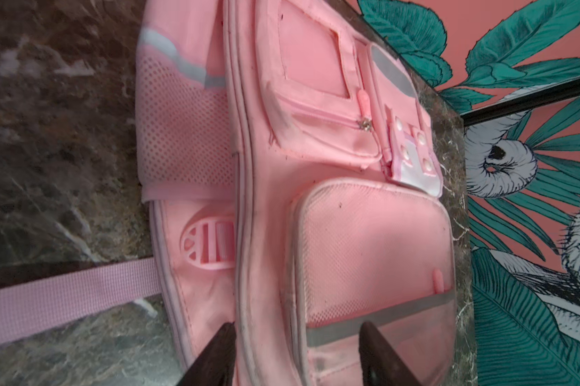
you're the gripper. is the bag seen at (x=329, y=119) less than 23 centimeters from your fingertips? (Y/N)
=> Y
Camera view: the pink strap seen at (x=59, y=306) left or right of the gripper?
=> left
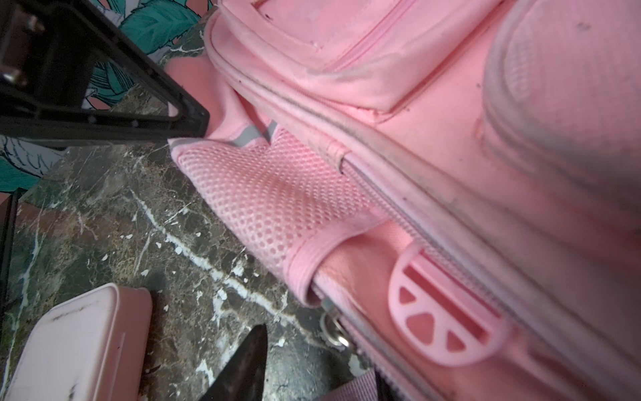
you're the gripper. is the flat pink pencil pouch seen at (x=76, y=343) less than 12 centimeters from your fingertips? (Y/N)
=> N
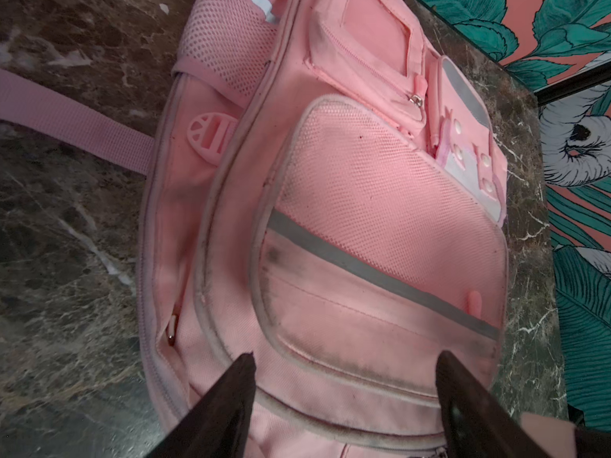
you're the gripper. is the pink strap seen at (x=66, y=115) less than 10 centimeters from your fingertips? (Y/N)
=> N
